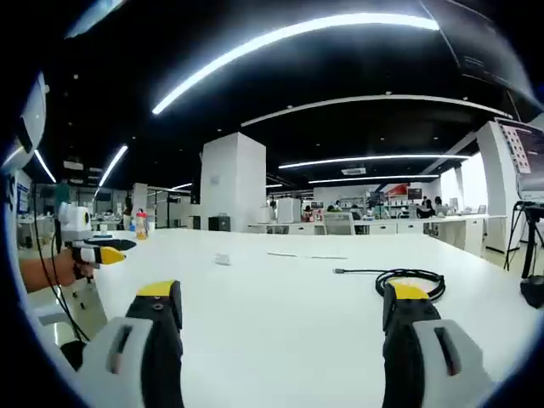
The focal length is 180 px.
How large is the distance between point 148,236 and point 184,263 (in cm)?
84.2

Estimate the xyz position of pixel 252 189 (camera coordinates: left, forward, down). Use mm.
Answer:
(595, 3704, -376)

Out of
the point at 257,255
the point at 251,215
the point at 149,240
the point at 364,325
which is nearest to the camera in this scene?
the point at 364,325

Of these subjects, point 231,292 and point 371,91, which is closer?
point 231,292

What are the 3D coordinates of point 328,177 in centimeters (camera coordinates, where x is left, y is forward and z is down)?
(-146.4, 541.7, -95.9)

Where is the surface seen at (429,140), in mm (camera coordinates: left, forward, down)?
(-3689, 3098, -1679)

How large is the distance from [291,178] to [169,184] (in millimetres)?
4329

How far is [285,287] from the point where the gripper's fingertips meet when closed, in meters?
0.234

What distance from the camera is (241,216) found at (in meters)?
3.355

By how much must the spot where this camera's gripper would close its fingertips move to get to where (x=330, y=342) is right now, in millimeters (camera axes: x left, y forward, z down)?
(-43, 27, 95)

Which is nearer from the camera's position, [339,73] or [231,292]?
[231,292]

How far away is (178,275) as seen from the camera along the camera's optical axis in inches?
14.38

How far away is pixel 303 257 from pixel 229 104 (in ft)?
9.434

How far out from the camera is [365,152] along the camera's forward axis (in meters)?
4.407

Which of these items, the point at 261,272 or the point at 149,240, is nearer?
the point at 261,272

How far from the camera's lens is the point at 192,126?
3.001 meters

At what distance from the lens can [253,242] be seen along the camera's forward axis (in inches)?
37.92

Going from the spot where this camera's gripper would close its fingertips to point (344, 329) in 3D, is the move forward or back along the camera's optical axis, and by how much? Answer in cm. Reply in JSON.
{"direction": "forward", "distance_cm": 4.9}

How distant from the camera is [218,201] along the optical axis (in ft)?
11.266

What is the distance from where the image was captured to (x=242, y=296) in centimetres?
29.1

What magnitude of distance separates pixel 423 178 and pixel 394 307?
6.941 meters

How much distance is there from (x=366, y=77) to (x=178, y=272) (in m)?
2.873

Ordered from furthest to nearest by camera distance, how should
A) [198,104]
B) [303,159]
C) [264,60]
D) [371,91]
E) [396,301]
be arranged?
[303,159]
[198,104]
[371,91]
[264,60]
[396,301]

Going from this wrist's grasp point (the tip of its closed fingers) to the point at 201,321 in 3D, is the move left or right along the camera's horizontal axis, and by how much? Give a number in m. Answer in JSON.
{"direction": "left", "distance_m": 0.121}

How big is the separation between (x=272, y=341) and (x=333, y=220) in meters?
2.204

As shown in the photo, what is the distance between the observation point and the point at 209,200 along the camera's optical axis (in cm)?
354.5

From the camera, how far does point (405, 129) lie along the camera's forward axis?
9.691ft
